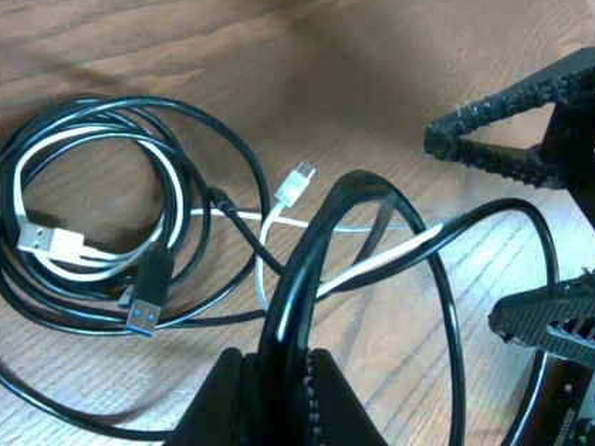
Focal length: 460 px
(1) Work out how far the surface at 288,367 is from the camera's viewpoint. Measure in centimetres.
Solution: 8.6 centimetres
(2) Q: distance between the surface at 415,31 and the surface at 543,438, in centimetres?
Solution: 36.6 centimetres
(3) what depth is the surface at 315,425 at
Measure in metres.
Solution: 0.067 metres
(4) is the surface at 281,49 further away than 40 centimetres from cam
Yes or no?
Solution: no
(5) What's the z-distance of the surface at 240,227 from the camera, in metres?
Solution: 0.258 metres
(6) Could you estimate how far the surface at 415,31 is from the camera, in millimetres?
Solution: 424 millimetres
